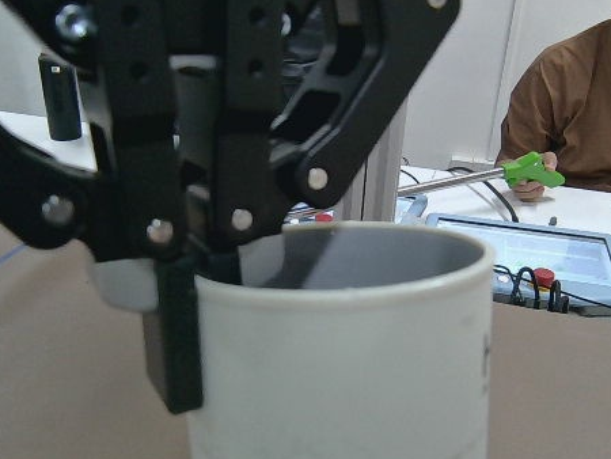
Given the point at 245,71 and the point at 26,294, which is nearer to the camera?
the point at 245,71

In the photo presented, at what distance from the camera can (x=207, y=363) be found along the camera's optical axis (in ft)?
0.468

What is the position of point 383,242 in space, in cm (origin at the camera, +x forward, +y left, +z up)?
(18.6, -2.3, -0.4)

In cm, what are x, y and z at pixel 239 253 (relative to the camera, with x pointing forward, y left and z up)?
(14.3, 1.5, -0.5)

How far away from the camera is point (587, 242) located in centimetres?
97.5

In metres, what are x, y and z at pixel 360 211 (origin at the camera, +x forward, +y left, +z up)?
(0.642, -0.056, 0.019)

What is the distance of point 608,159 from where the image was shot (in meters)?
1.378

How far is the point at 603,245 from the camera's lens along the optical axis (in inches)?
37.93

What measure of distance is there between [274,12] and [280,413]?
0.083 m

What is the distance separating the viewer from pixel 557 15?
2.241m

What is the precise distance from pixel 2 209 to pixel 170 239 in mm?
32

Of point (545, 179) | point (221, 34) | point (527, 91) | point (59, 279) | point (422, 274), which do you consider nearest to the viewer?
point (221, 34)

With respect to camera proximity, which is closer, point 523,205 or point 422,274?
point 422,274

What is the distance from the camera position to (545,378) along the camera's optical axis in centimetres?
55.3

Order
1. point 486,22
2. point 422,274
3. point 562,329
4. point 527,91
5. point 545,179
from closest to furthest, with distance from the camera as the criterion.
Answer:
point 422,274
point 562,329
point 545,179
point 527,91
point 486,22

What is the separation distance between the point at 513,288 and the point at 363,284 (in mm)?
685

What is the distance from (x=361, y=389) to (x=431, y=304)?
0.023 meters

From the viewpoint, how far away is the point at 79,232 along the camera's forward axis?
12.8 centimetres

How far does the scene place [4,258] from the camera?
0.722m

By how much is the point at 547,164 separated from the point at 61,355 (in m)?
0.929

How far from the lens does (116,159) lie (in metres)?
0.123

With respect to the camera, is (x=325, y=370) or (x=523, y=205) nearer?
(x=325, y=370)

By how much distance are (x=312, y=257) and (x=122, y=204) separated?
72 mm
